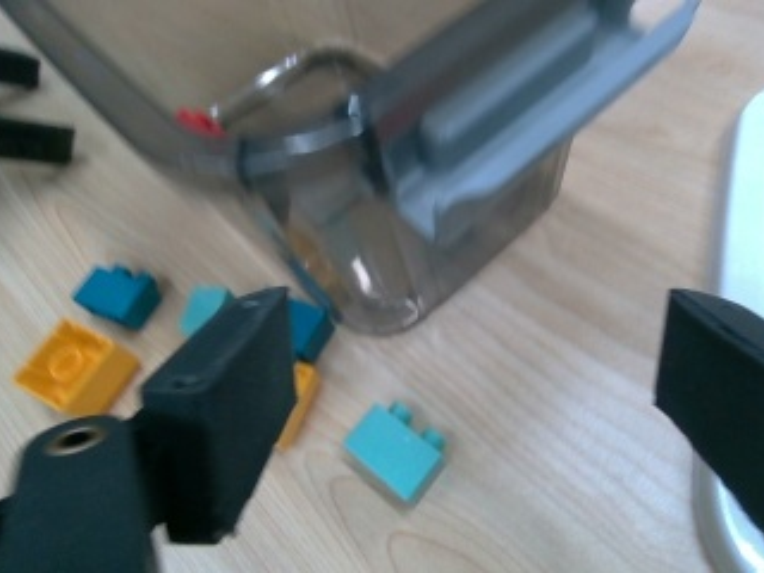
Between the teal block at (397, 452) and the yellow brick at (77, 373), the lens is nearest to the teal block.
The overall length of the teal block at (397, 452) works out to 32 millimetres.
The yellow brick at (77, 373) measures 38 millimetres across.
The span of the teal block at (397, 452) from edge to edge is 20 millimetres.
